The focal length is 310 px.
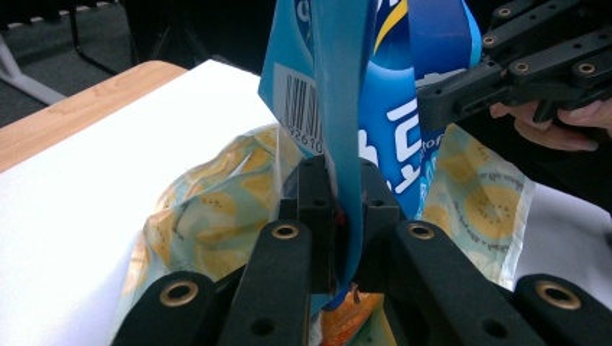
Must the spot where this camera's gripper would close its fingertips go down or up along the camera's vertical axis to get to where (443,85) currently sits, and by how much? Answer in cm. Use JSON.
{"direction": "up", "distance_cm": 4.8}

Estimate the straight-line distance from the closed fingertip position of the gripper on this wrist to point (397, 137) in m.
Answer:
0.04

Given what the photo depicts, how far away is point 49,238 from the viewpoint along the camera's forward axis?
0.22 m

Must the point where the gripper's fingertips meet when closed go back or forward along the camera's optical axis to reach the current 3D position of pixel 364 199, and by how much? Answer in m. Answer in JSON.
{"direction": "back", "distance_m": 0.030}

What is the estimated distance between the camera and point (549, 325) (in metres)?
0.05

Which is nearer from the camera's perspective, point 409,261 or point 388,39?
point 409,261

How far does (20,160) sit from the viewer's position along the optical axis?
29.4 cm

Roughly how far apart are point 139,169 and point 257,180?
12.9cm

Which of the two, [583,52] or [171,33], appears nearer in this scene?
[583,52]

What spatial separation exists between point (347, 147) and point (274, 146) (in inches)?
6.61

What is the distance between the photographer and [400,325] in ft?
0.23

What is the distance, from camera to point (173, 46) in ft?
4.15

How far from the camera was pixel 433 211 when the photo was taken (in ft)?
0.68

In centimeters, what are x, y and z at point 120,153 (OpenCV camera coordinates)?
(-17.3, -1.9, 29.1)

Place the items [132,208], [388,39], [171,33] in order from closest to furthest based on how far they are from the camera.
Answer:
[388,39] → [132,208] → [171,33]

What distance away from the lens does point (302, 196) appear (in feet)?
0.28

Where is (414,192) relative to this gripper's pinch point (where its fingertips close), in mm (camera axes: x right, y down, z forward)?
(40, 1, 29)

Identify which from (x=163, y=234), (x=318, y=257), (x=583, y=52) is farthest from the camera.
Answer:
(x=163, y=234)

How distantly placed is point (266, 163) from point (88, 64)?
5.606 feet

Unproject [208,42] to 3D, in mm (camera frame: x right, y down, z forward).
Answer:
(-436, -585, 1394)

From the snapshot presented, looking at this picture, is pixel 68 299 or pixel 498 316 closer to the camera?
pixel 498 316

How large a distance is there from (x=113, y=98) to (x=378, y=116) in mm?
377

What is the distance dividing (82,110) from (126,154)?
0.13 metres

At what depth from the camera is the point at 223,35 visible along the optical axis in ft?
4.59

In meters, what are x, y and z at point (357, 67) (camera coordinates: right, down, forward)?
(0.011, -0.022, 0.065)

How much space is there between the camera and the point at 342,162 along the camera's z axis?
0.08 m

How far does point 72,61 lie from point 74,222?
168.7 cm
